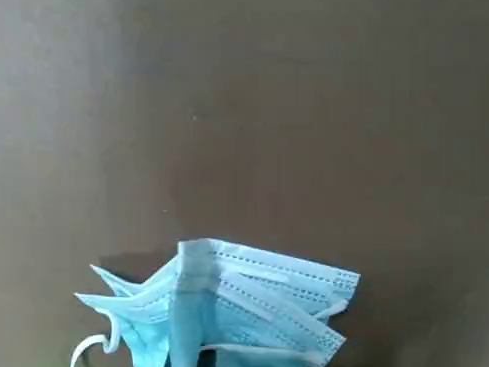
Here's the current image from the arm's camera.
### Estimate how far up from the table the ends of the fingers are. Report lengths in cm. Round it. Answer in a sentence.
The drop is 2 centimeters.

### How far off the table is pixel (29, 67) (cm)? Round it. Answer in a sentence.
Its height is 0 centimeters.

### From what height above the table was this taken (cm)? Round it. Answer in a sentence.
The camera is at 12 centimeters.

